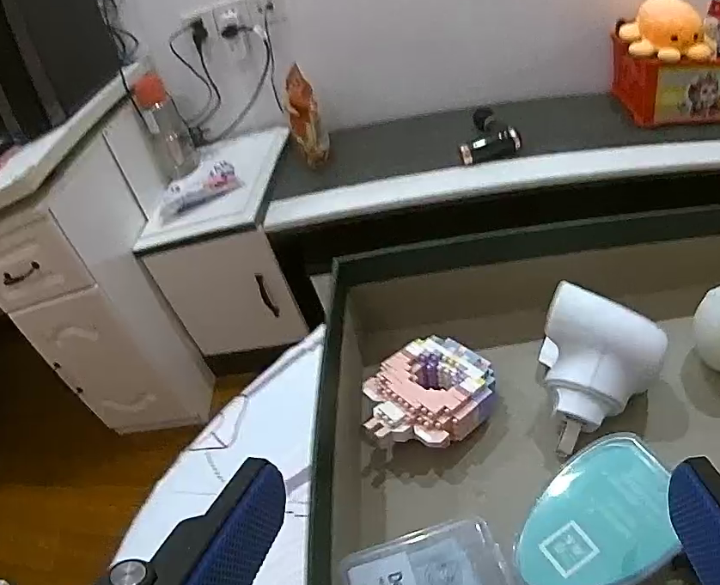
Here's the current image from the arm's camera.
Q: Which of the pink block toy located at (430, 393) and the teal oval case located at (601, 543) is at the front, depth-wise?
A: The teal oval case.
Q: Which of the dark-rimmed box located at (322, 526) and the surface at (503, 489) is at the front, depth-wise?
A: The dark-rimmed box located at (322, 526).
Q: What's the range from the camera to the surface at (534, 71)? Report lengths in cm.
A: About 113.2 centimeters.
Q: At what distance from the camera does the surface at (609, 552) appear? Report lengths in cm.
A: About 15.1 centimeters.
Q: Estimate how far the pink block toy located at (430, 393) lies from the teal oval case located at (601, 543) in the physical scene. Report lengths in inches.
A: About 3.9 inches.
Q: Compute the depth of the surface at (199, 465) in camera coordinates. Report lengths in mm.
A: About 272 millimeters.
